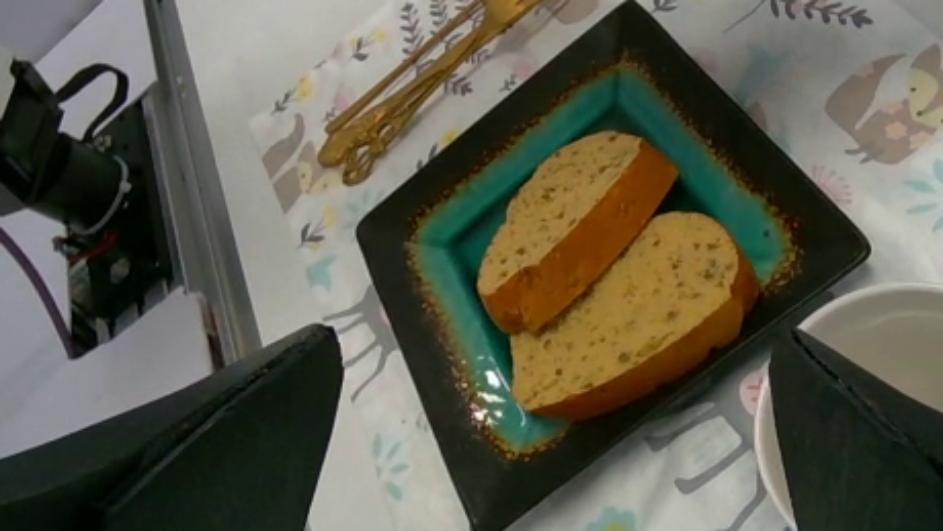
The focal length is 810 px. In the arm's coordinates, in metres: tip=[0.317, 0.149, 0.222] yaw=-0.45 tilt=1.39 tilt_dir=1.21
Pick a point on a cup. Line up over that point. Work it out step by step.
Cup: pixel (931, 341)
Going straight down, the gripper lands at: (798, 521)
Gap right in the picture ≈ 0.062 m
Gap up in the picture ≈ 0.033 m
Picture right, in the arm's axes = (cos(yaw), sin(yaw)) = (cos(-0.45), sin(-0.45)) = (0.900, -0.435)
Picture up, in the arm's axes = (-sin(yaw), cos(yaw)) = (0.435, 0.900)
Move = gap right * picture right + gap up * picture up = 0.062 * (0.900, -0.435) + 0.033 * (0.435, 0.900) = (0.070, 0.003) m
Goal = tip + move = (0.317, 0.149) + (0.070, 0.003) = (0.387, 0.152) m
Distance to move = sqrt(0.070^2 + 0.003^2) = 0.070 m
Lined up before the move (within 0.02 m)? 0.070 >= 0.02, so no
